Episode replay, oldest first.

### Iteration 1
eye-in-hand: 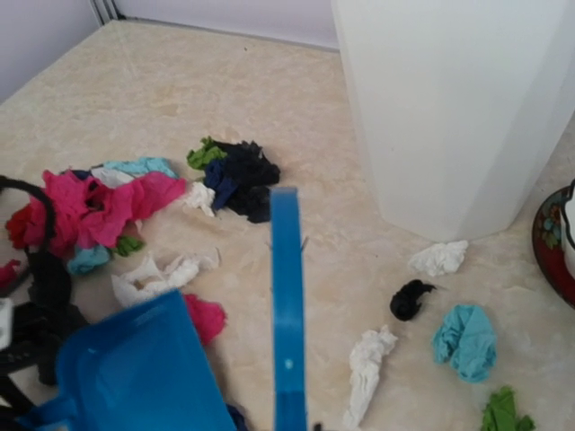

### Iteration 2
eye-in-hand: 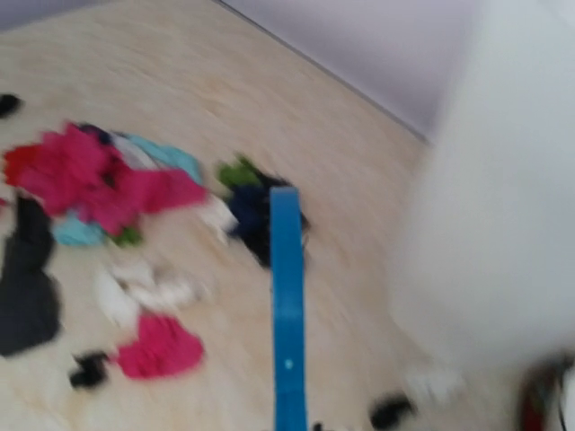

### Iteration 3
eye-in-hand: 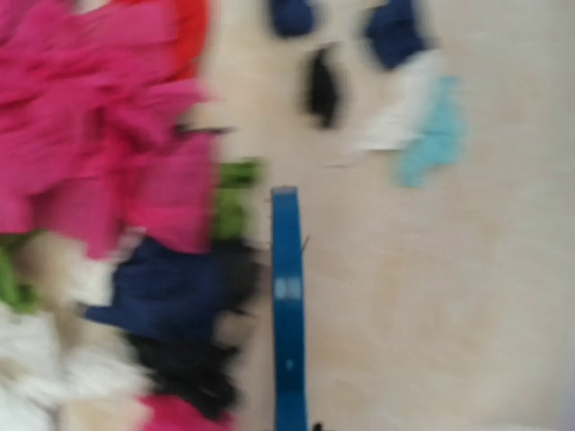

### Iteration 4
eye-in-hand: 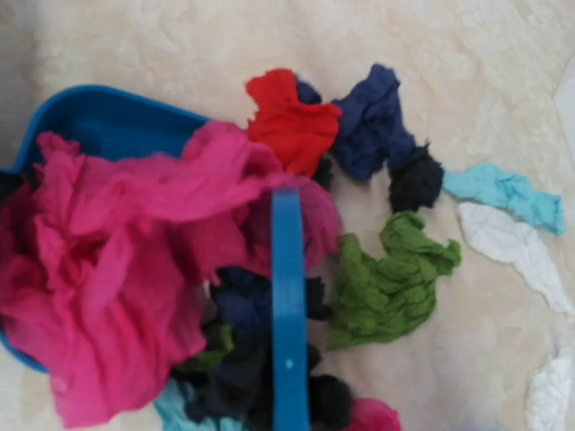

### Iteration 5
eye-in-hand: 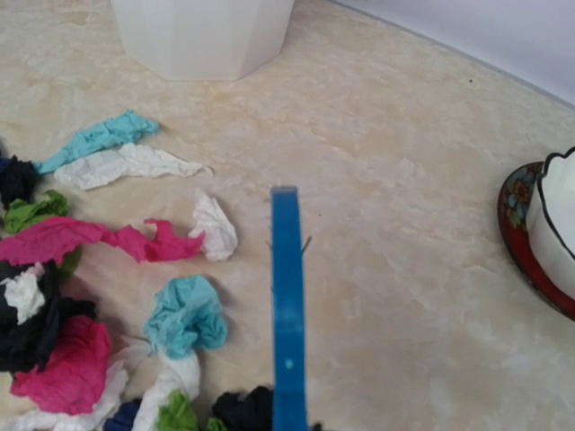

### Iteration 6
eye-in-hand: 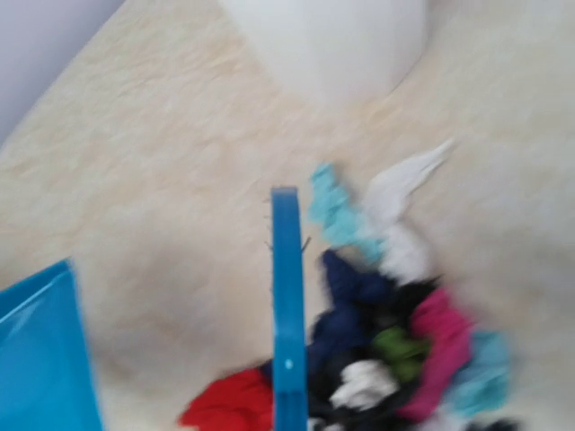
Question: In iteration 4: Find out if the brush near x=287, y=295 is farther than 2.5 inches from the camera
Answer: yes

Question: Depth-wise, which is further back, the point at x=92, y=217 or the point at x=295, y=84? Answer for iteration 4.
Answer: point at x=295, y=84

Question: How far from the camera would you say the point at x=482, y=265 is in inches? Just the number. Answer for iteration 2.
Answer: 11.2

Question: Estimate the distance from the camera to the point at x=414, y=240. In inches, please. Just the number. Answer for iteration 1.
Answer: 15.8

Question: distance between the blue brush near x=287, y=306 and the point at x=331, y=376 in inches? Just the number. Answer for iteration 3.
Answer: 7.0

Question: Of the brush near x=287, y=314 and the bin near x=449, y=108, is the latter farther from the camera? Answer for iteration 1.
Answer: yes

